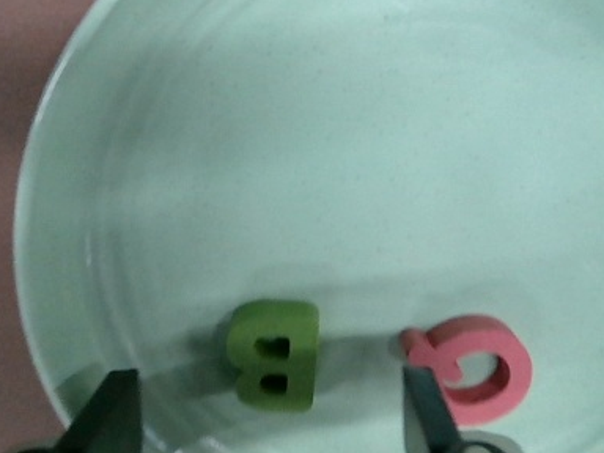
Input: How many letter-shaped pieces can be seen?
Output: There are two letter-shaped pieces.
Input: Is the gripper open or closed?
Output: The gripper is open, with its two fingers well apart.
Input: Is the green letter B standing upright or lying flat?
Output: The green letter B is lying flat.
Input: Which is closer to the camera if you compare point (x=483, y=103) and point (x=180, y=428)?
Output: point (x=483, y=103)
Input: If you stretched a string from point (x=85, y=109) straight to the light green plate at (x=433, y=73), how long would it be? Answer in millimeters. Digits only.
Output: 82
Input: From the camera, how far is point (x=406, y=412)? Answer in millimeters. Digits only.
Output: 151
